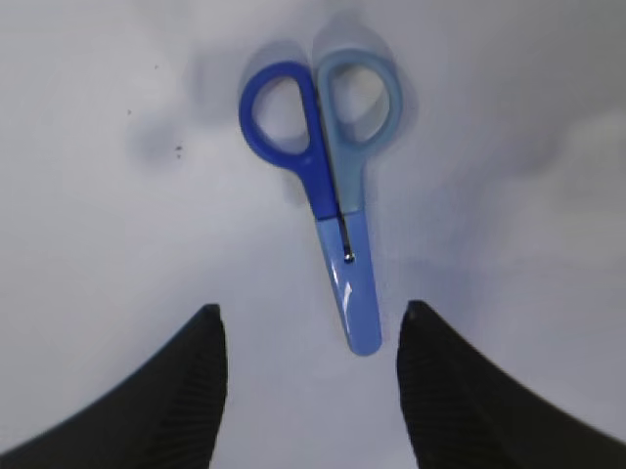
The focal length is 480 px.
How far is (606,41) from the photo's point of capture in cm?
15.5

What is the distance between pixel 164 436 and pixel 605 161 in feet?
0.56

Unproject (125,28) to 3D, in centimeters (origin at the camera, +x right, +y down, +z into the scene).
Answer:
(-5.8, -5.7, 14.7)

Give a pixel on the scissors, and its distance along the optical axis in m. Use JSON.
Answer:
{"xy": [328, 187], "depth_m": 0.166}

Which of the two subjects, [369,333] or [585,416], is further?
[585,416]

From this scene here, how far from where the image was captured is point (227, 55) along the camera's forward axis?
152mm

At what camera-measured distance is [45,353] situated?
20.1 cm

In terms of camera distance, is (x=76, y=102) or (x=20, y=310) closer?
(x=76, y=102)

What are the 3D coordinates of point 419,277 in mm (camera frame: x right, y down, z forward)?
(42, 24, 192)

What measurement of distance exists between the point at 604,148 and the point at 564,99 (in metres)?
0.03

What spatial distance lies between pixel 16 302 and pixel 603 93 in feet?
0.75

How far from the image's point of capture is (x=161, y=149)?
0.540 ft

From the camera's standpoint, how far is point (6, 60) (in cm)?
15.0

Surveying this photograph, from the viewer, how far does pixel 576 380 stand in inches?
8.69

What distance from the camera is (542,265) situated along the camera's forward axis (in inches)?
7.55

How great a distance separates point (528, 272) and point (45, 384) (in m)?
0.21

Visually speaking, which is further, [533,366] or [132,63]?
[533,366]

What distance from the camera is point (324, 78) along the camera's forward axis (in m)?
0.15
